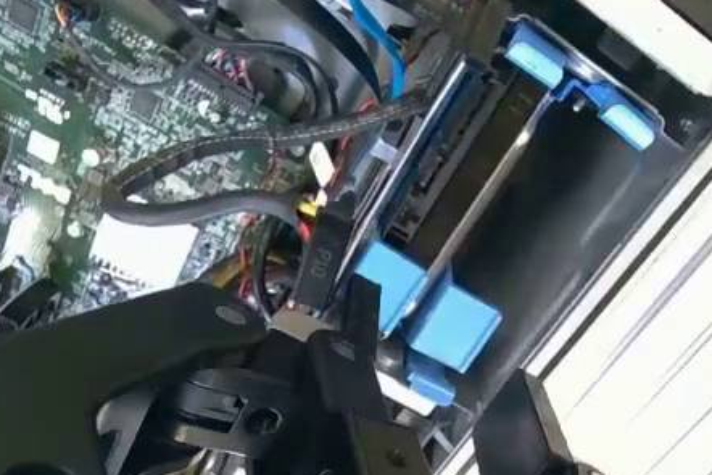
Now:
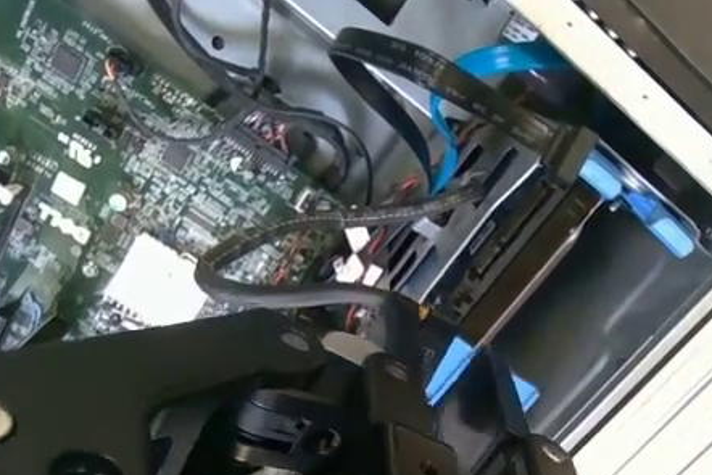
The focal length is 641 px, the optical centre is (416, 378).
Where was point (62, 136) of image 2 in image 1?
[29, 92]
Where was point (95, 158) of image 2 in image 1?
[65, 113]
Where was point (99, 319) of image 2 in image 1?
[90, 280]
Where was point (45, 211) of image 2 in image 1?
[25, 173]
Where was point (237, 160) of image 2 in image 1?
[204, 103]
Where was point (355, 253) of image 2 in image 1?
[322, 188]
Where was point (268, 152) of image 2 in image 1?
[233, 91]
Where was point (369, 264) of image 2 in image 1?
[332, 197]
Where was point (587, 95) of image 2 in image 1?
out of view
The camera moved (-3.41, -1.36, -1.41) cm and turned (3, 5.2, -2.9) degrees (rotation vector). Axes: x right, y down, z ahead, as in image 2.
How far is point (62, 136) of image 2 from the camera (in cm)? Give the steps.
Match in image 1: (29, 92)
Lens distortion: small
With the camera's turn undone = (29, 92) rotated by (-3, -5.2, 2.9) degrees = (-30, 94)
Disparity in x = -30 - 62 = -92 px
Pixels from centre = -30 - 416 = -446 px
Depth = (focal length · move right - pixels from centre · move ahead) / disparity = (641 · (-3.41) - (-446) · (-1.41)) / (-92) = (-2185.81 - 628.86) / (-92) = -2814.67 / (-92) = 30.6 cm
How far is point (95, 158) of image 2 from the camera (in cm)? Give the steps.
Match in image 1: (65, 113)
Lens distortion: small
With the camera's turn undone = (65, 113) rotated by (-3, -5.2, 2.9) degrees = (8, 119)
Disparity in x = 8 - 95 = -87 px
Pixels from centre = 8 - 416 = -408 px
Depth = (focal length · move right - pixels from centre · move ahead) / disparity = (641 · (-3.41) - (-408) · (-1.41)) / (-87) = (-2185.81 - 575.28) / (-87) = -2761.09 / (-87) = 31.7 cm
